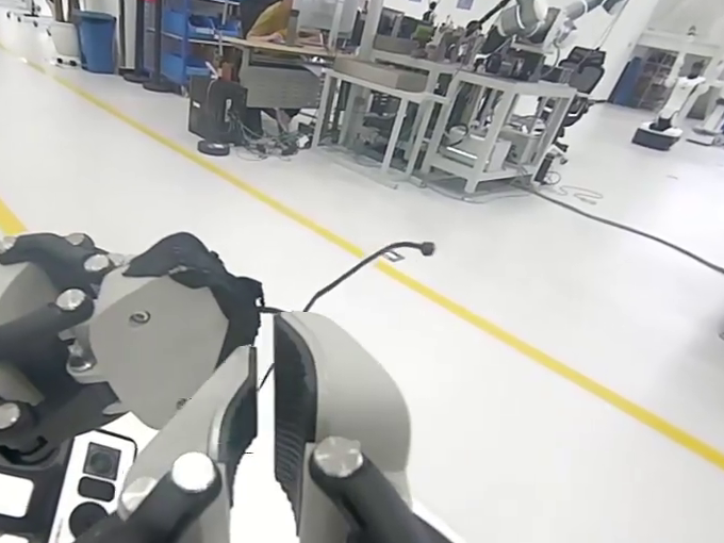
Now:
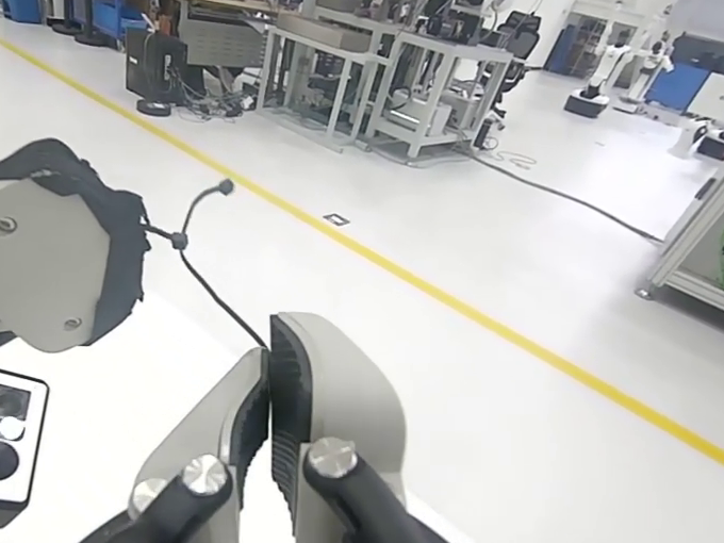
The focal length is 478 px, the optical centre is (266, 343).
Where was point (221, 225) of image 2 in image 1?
[274, 260]
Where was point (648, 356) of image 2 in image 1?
out of view
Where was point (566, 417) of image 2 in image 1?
[645, 472]
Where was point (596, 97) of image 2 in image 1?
[668, 129]
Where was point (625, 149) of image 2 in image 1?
[702, 183]
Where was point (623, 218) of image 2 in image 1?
[703, 256]
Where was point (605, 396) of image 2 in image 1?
[690, 450]
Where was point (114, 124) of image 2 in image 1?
[176, 164]
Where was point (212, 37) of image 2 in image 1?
[271, 81]
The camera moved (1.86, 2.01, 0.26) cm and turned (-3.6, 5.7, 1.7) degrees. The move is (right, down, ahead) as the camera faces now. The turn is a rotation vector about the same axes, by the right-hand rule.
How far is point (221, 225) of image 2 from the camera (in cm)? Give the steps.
In image 1: (274, 260)
Lens distortion: small
Without the rotation = (274, 260) rotated by (3.6, -5.7, -1.7) degrees = (223, 229)
Disparity in y = 229 − 225 = 4 px, too small to triangulate
Depth ≈ 235.6 cm
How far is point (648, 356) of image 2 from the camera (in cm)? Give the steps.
In image 1: out of view, so can't triangulate
Depth ≈ 216.5 cm
